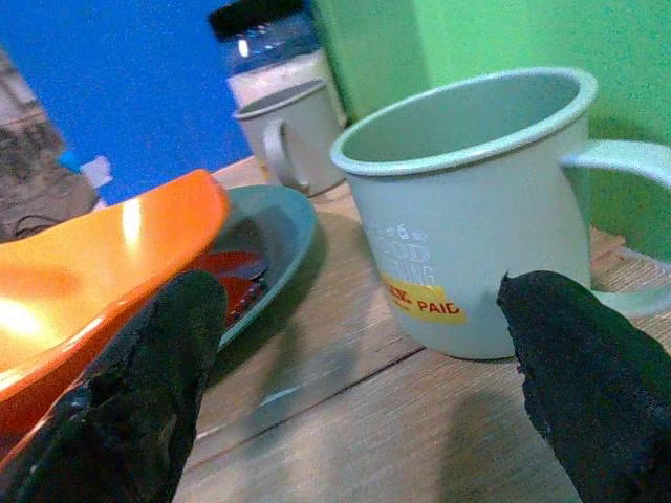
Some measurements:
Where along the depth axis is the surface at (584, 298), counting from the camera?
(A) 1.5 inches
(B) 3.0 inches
(B)

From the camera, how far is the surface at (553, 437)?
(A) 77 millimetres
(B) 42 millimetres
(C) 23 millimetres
(A)

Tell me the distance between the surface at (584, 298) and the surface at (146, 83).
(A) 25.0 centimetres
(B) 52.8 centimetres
(B)

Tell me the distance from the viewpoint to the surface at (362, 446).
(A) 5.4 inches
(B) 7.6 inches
(A)

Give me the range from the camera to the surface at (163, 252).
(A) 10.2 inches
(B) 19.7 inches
(A)

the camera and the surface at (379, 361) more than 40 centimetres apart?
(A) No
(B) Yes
(A)

